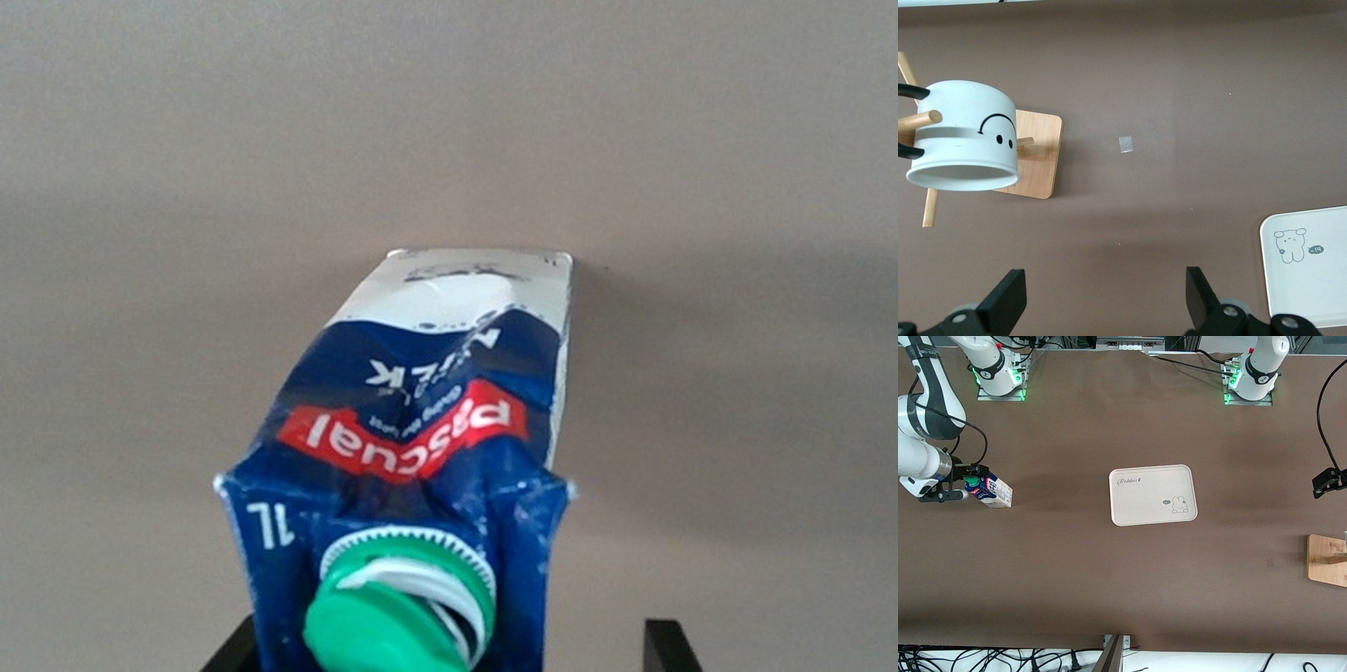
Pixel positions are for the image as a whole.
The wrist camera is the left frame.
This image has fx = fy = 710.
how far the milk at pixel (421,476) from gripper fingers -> 56 mm
